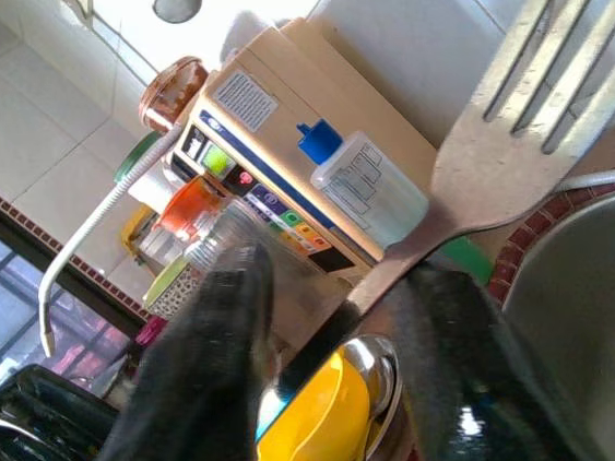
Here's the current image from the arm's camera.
the surface at (332,25) or the surface at (86,166) farther away: surface at (86,166)
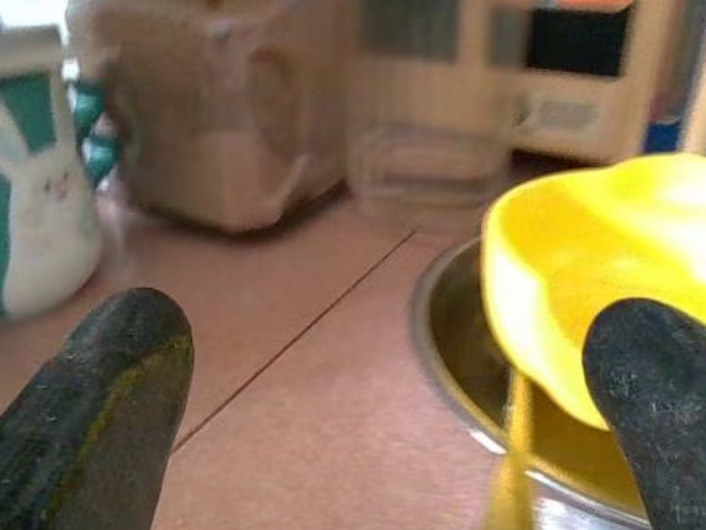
the surface at (405,125) or the surface at (405,355) farther away: surface at (405,125)
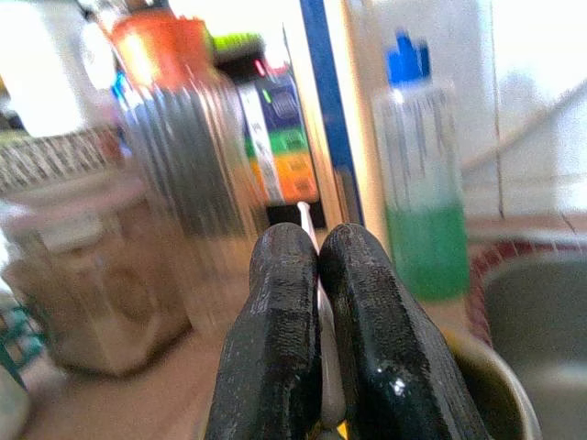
the surface at (25,71) or the surface at (172,204) farther away: surface at (25,71)
